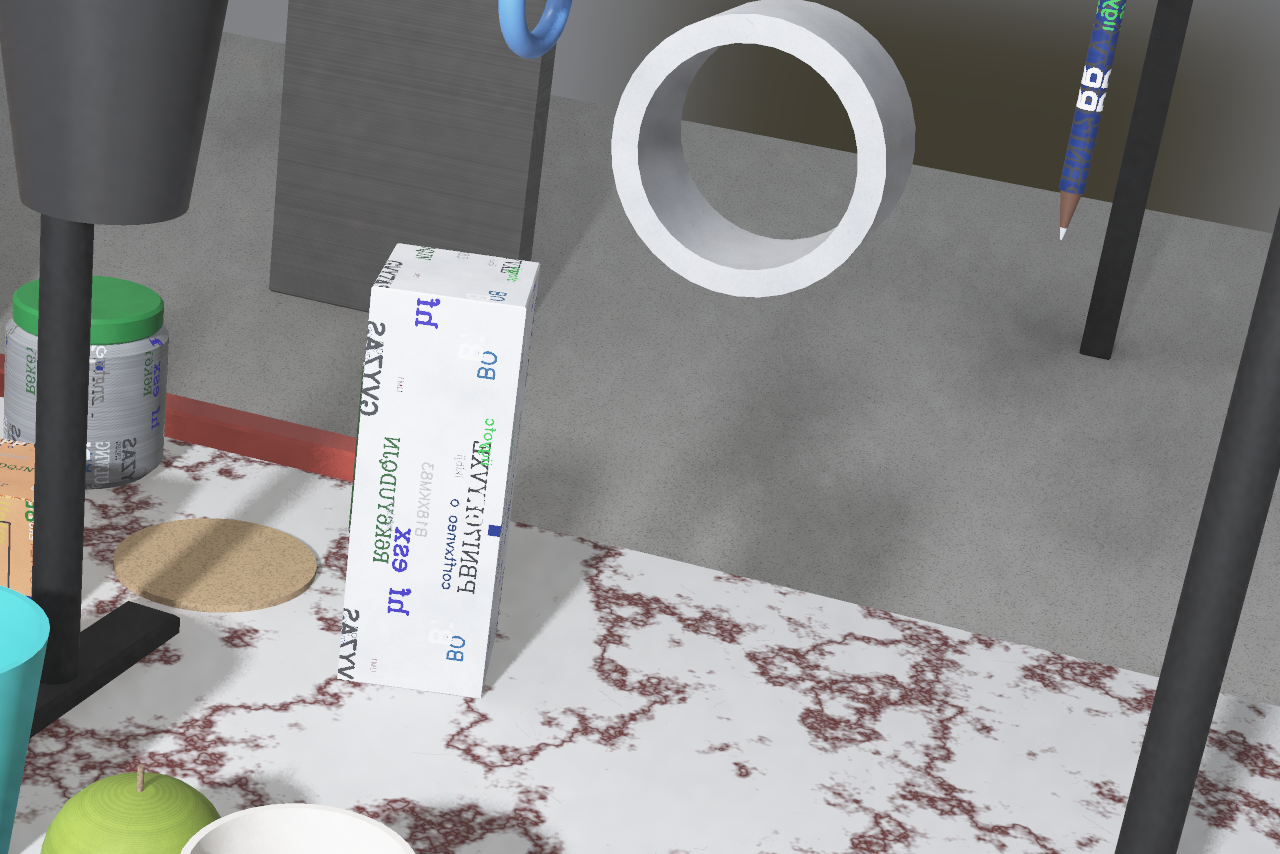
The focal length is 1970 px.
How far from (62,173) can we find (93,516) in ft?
1.254

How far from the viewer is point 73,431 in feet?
2.748

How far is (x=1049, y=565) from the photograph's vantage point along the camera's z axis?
2.813m

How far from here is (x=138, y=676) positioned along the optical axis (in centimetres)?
91.9

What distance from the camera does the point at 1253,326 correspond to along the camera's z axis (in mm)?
657

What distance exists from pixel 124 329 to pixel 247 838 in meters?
0.467

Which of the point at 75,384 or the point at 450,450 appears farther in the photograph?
the point at 450,450

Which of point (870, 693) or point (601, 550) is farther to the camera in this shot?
point (601, 550)

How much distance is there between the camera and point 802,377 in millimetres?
3441

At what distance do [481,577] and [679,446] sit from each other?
214.2 centimetres

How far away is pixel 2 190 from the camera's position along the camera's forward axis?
12.644 feet

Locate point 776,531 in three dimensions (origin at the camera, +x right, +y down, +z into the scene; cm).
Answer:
(19.4, 14.8, 279.7)

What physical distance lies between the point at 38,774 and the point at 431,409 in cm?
22.9

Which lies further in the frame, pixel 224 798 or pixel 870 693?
pixel 870 693

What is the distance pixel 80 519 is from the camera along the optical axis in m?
0.857

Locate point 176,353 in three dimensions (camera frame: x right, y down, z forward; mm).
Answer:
(-738, -117, 3143)

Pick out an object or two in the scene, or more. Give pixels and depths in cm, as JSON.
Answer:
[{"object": "box", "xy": [436, 468], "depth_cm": 89.9}]

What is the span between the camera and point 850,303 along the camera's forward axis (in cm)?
390.1
